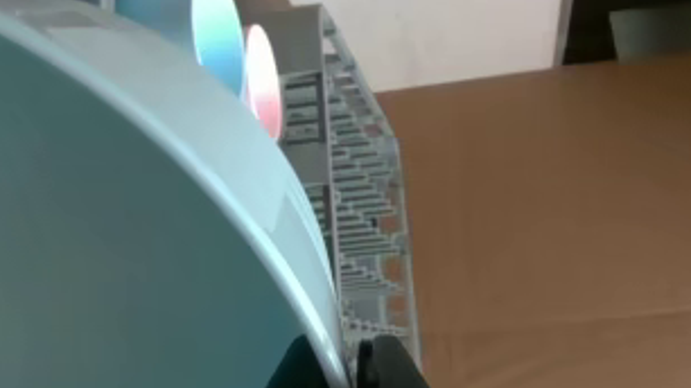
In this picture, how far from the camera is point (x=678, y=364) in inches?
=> Approximately 43.5 inches.
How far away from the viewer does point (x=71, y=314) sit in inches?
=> Somewhere near 4.9 inches.
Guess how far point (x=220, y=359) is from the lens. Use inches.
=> Depth: 4.7 inches.
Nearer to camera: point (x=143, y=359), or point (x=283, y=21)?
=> Point (x=143, y=359) is closest.
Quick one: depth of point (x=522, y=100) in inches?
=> Its depth is about 48.4 inches.
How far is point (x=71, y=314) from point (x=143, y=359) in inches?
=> About 0.6 inches, straight-line.
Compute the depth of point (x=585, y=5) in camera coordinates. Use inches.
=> Approximately 41.3 inches.
